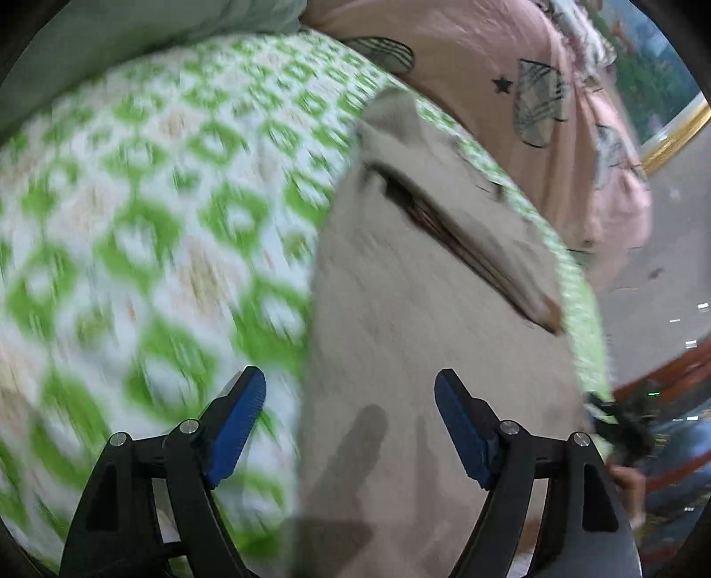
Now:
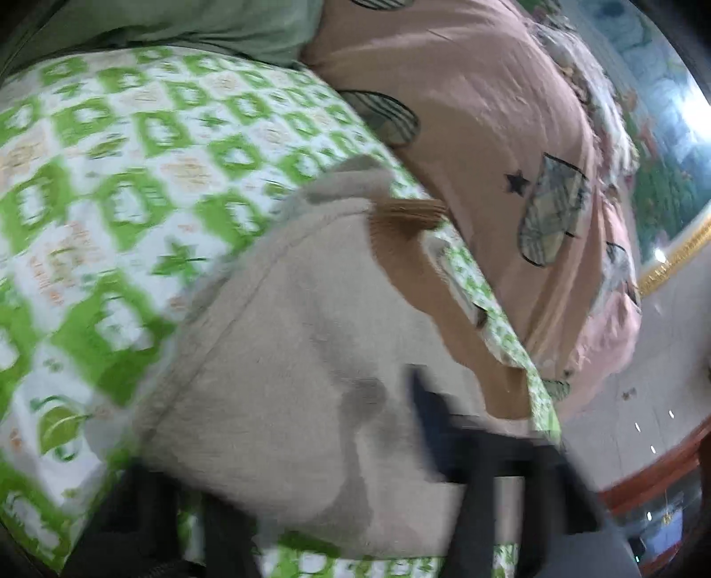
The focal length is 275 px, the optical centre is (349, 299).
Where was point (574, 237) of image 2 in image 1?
[562, 121]
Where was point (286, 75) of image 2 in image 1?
[303, 40]
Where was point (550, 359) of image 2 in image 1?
[569, 228]
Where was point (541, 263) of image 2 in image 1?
[540, 145]
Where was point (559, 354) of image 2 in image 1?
[577, 224]
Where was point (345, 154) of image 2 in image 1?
[371, 89]
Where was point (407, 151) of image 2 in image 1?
[410, 76]
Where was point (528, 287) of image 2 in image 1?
[534, 166]
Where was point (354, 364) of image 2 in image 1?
[428, 200]
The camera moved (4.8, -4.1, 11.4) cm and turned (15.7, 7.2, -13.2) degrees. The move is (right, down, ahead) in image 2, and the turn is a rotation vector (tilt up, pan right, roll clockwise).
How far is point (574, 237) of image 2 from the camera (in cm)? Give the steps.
Same point in image 1: (562, 121)
Lens distortion: too large to triangulate
Depth ~ 36.4 cm
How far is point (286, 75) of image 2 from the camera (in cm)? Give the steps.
Same point in image 1: (303, 40)
Lens distortion: too large to triangulate
Depth ~ 24.8 cm
